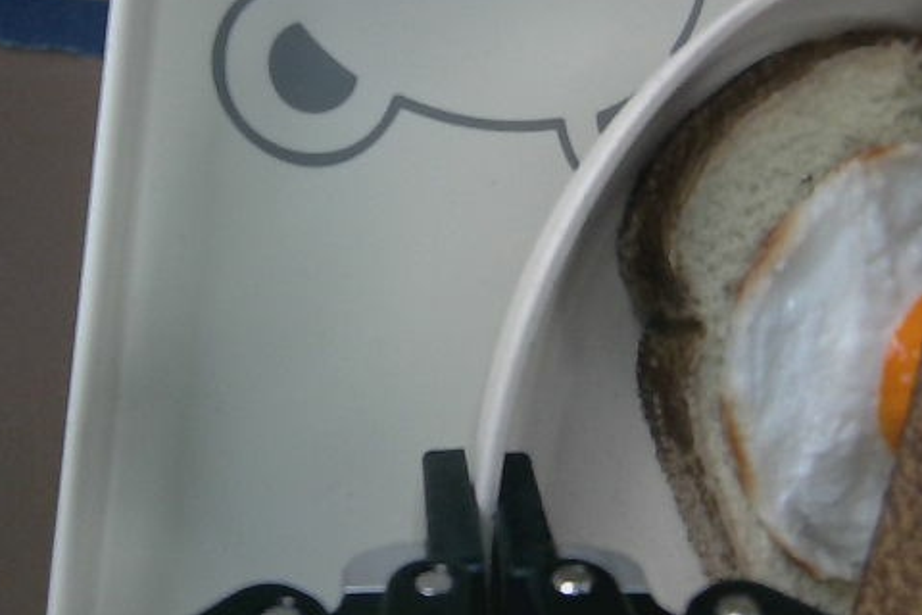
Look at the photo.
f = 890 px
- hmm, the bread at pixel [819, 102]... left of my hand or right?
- Going by the photo, right.
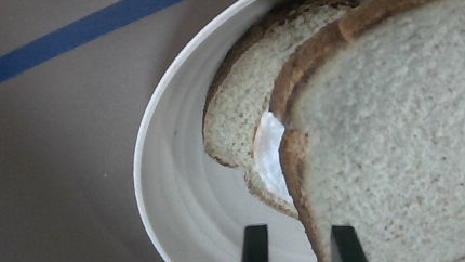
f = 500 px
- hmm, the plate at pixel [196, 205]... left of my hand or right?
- Going by the photo, left.
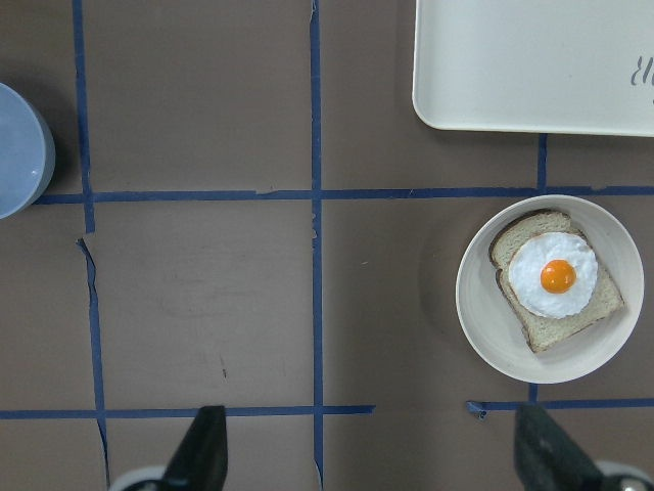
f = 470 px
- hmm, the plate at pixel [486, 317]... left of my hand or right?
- Going by the photo, right.
